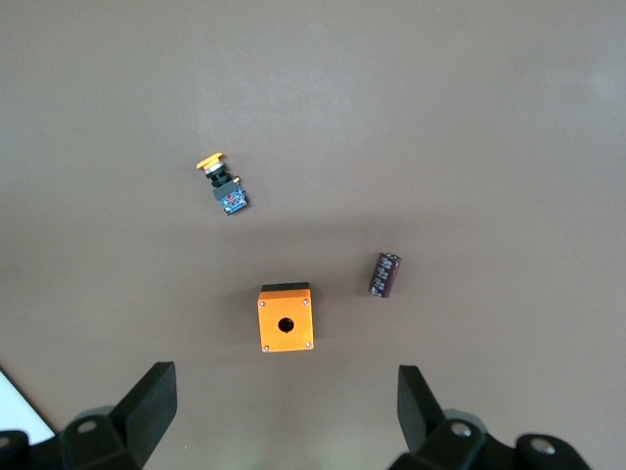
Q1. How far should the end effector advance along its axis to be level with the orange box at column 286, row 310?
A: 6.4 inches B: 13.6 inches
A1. B

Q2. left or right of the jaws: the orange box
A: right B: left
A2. B

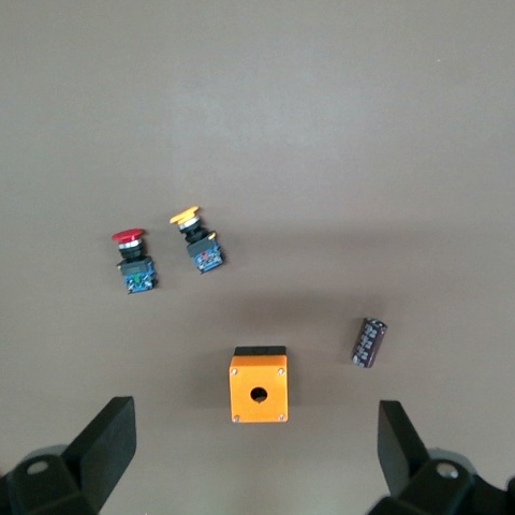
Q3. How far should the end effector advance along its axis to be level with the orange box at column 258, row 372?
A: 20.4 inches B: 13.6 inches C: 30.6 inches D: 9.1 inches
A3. B

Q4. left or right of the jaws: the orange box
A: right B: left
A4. B

